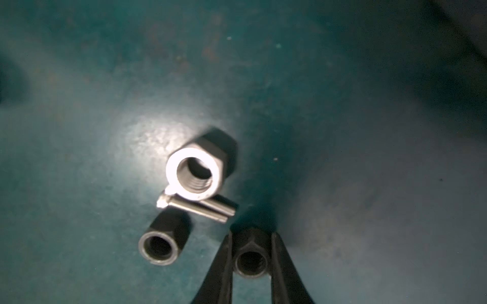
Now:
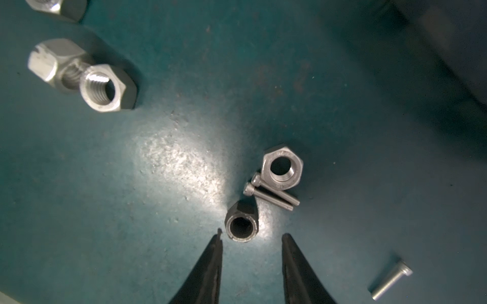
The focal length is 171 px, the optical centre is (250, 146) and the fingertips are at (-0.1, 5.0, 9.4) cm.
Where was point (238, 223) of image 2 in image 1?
[153, 242]
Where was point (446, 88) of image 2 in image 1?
[432, 37]
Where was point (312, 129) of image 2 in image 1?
[240, 115]
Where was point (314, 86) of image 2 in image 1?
[234, 52]
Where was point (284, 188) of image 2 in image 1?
[202, 198]
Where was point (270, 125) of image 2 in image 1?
[180, 113]
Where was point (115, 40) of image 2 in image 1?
out of view
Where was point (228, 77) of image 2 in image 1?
[112, 49]
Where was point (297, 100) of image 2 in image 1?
[212, 74]
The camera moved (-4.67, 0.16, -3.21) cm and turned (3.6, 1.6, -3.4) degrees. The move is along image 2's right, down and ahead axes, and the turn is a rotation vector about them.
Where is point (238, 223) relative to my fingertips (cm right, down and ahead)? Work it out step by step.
Same point in image 1: (153, 242)
Lens distortion: small
With the camera's turn undone = (153, 242) rotated by (-3.6, -1.6, 3.4) degrees = (137, 252)
Disparity in x = 137 − 238 = -101 px
Pixels from centre = 137 − 250 = -113 px
Depth = (focal length × move right − pixels from centre × move ahead) / disparity = (171 × (-4.67) − (-113) × (-3.21)) / (-101) = (-798.57 − 362.73) / (-101) = -1161.3 / (-101) = 11.5 cm
Right of the camera ≈ -0.8 cm
Down from the camera ≈ 4.9 cm
Offset = (right, down, depth) − fingertips = (-0.8, 4.9, 11.5) − (-0.1, 5.0, 9.4) = (-0.7, -0.1, 2.1) cm
Between the fingers? no
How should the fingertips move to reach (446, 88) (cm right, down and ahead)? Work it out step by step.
Same point in image 1: (432, 37)
Lens distortion: small
With the camera's turn undone = (432, 37) rotated by (-3.6, -1.6, 3.4) degrees = (422, 64)
Disparity in x = 422 − 446 = -24 px
Pixels from centre = 422 − 250 = 172 px
Depth = (focal length × move right − pixels from centre × move ahead) / disparity = (171 × (-4.67) − 172 × (-3.21)) / (-24) = (-798.57 − (-552.12)) / (-24) = -246.45 / (-24) = 10.3 cm
Right of the camera ≈ 11.9 cm
Down from the camera ≈ -3.3 cm
Offset = (right, down, depth) − fingertips = (11.9, -3.3, 10.3) − (-0.1, 5.0, 9.4) = (12.0, -8.3, 0.9) cm
Between the fingers? no
